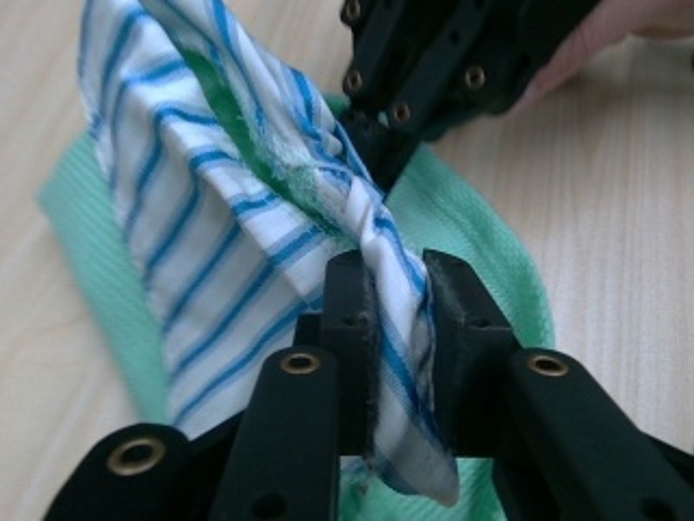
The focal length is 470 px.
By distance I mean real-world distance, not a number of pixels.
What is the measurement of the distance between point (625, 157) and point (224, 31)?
18.5 centimetres

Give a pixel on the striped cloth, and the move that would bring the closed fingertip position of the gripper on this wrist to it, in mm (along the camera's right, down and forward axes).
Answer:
(209, 185), offset (-40, -23, -15)

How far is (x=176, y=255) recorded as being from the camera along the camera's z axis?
0.112 m

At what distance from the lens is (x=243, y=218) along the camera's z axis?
9.5 cm

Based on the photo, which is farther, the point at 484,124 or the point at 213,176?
the point at 484,124

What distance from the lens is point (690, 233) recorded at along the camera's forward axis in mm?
189

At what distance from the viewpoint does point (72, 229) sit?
17.4 centimetres

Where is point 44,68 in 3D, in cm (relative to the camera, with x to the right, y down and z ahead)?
(-14.4, -9.1, 22.4)

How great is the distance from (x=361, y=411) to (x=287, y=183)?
0.164 ft

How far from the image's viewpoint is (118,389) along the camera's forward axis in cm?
15.5

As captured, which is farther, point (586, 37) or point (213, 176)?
point (586, 37)

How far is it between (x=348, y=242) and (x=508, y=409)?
0.152 feet

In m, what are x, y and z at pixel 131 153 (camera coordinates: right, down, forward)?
(-0.051, -0.025, 0.111)

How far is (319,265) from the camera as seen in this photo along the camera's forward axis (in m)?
0.098

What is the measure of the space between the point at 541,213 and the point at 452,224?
3.9cm

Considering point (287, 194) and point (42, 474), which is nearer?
point (287, 194)

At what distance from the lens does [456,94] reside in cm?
12.9

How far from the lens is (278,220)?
9.7 cm
